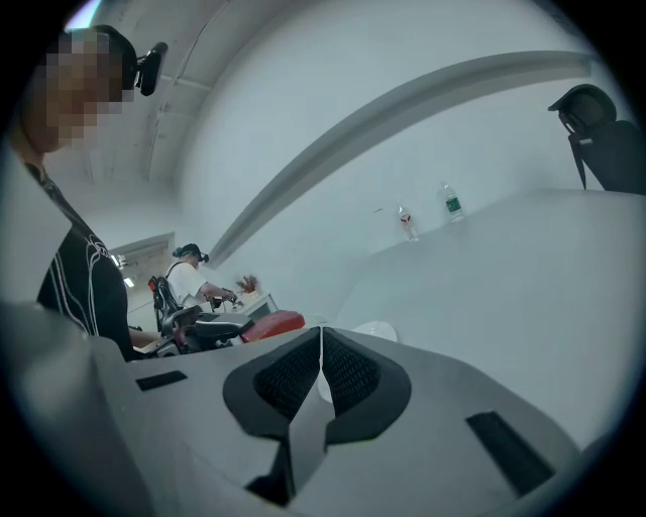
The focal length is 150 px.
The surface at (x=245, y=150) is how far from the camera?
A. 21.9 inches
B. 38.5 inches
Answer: B
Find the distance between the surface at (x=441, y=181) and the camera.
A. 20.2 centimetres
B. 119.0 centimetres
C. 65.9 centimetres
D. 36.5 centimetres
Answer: C
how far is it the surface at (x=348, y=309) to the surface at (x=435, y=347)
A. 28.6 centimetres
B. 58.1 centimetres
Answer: A
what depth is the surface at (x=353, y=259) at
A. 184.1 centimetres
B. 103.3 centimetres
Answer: B
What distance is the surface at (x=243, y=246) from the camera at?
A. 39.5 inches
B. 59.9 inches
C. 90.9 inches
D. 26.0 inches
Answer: B
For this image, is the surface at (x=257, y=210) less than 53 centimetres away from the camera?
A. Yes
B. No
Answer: B
